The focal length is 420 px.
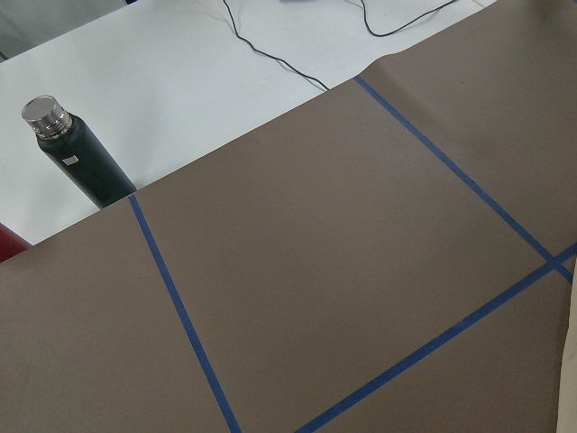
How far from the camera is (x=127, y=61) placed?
38.02 inches

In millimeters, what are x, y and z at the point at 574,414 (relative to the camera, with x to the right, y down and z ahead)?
(274, 188, 399)

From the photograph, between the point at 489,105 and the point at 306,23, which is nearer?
the point at 489,105

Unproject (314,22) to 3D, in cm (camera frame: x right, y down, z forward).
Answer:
(5.7, -44.3, 94.4)

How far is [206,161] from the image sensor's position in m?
0.64

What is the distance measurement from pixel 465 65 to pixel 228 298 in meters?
0.51

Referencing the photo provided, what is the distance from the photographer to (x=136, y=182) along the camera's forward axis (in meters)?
0.78

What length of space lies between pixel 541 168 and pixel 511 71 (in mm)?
186

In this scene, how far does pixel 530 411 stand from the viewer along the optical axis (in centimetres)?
41.1

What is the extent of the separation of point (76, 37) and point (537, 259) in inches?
43.86

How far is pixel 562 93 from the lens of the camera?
609 millimetres

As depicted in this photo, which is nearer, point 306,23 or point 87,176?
point 87,176

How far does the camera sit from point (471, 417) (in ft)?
1.37

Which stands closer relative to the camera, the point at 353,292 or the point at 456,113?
the point at 353,292

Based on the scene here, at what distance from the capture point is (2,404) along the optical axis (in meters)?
0.49

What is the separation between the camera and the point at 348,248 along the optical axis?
0.53 metres

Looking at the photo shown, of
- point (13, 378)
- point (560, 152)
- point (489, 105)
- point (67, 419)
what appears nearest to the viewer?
point (67, 419)

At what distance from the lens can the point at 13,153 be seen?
0.87m

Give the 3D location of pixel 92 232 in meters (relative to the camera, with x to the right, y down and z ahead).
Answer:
(-0.280, 0.019, 0.597)

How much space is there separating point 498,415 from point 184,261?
0.40 metres

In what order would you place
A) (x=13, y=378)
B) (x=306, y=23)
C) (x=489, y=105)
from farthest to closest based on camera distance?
(x=306, y=23) > (x=489, y=105) > (x=13, y=378)

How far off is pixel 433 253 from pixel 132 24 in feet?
3.06

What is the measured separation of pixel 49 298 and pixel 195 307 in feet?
0.67
